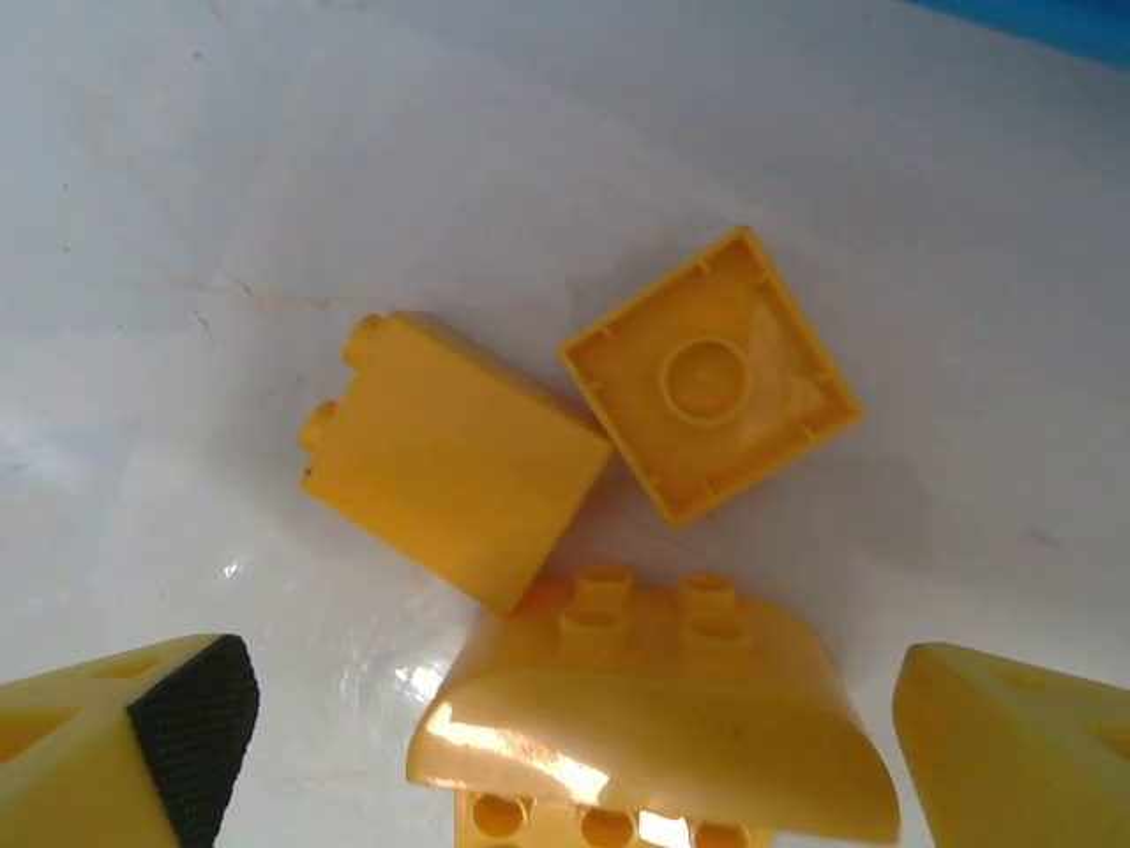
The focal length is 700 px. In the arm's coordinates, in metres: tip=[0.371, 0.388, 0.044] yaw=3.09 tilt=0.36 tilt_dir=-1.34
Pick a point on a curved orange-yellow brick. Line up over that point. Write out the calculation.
Curved orange-yellow brick: pixel (654, 725)
Spot straight below the gripper: (571, 672)
Gap right in the picture: about 0.011 m
Gap up in the picture: about -0.004 m
Picture right, in the arm's axes = (cos(yaw), sin(yaw)) = (cos(3.09), sin(3.09)) = (-0.999, 0.052)
Picture up, in the arm's axes = (-sin(yaw), cos(yaw)) = (-0.052, -0.999)
Move = gap right * picture right + gap up * picture up = 0.011 * (-0.999, 0.052) + (-0.004) * (-0.052, -0.999) = (-0.011, 0.005) m
Goal = tip + move = (0.371, 0.388) + (-0.011, 0.005) = (0.360, 0.393) m
Distance to move = sqrt((-0.011)^2 + 0.005^2) = 0.012 m
Already lined up (within 0.02 m)? 0.012 < 0.02, so yes
